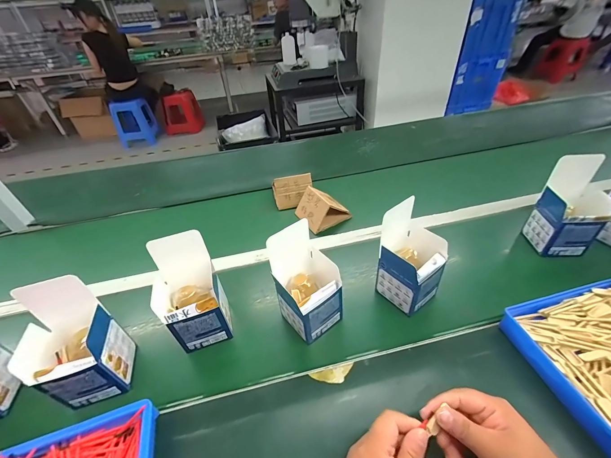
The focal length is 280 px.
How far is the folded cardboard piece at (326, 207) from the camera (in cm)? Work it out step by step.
Endpoints: (307, 186), (350, 218)
Physical size: about 13.5 cm
Apparent size = sqrt((350 - 307)^2 + (218 - 186)^2) = 54 px
Depth = focal length * physical size / apparent size = 280 * 13.5 / 54 = 70.0 cm
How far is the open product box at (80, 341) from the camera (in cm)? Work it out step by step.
Endpoints: (71, 275), (72, 408)
Physical size: about 18.8 cm
Apparent size = sqrt((72 - 71)^2 + (408 - 275)^2) = 133 px
Depth = focal length * physical size / apparent size = 280 * 18.8 / 133 = 39.6 cm
